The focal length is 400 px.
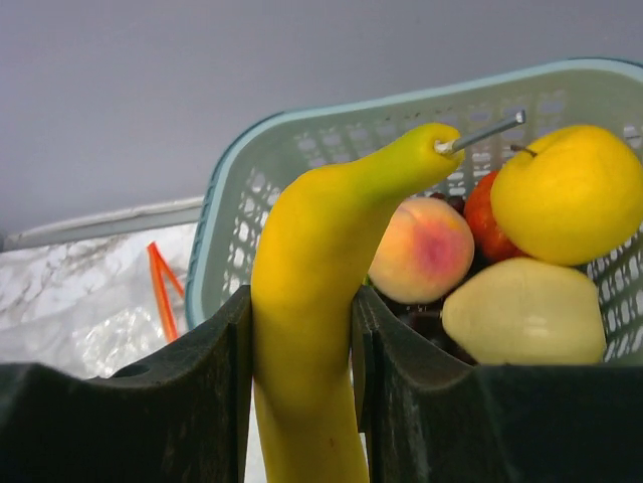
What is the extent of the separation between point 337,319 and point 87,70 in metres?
0.36

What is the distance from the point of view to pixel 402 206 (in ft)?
0.94

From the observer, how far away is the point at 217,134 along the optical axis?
42.9 centimetres

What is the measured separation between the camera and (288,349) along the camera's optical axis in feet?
0.40

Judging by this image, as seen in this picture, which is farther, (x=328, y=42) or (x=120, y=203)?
(x=120, y=203)

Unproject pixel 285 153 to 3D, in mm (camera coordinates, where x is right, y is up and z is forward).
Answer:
(-31, 74, 326)

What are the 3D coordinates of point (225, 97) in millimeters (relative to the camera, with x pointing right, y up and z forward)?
(-94, 140, 378)

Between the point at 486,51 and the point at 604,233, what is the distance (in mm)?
184

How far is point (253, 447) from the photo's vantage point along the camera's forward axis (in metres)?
0.39

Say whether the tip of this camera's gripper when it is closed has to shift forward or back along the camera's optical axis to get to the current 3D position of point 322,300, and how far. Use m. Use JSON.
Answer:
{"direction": "back", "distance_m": 0.029}

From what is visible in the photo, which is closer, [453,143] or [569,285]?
[453,143]

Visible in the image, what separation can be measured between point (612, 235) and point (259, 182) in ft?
0.79

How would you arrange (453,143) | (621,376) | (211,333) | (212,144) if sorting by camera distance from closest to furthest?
(621,376) → (211,333) → (453,143) → (212,144)

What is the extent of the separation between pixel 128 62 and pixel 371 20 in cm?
21.4

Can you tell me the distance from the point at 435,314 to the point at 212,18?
0.28 metres

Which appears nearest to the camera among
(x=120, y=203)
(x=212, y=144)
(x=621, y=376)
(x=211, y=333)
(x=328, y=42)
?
(x=621, y=376)

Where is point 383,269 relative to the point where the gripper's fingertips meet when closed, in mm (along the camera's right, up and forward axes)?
(48, 0, 125)

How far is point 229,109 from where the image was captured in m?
0.39

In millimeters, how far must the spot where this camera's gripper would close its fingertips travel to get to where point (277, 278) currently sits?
31

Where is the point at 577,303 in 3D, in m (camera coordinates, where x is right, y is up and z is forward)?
(0.140, -0.033, 0.215)

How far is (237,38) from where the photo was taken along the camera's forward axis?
1.039 ft

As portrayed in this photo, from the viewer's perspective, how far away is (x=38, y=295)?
599 millimetres

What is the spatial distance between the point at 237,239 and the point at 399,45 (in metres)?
0.20

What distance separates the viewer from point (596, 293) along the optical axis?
22.1 cm

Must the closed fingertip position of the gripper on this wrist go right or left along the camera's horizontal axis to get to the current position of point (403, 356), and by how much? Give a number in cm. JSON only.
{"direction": "right", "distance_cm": 2.3}

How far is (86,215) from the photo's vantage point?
0.63 meters

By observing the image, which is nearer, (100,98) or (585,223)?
(585,223)
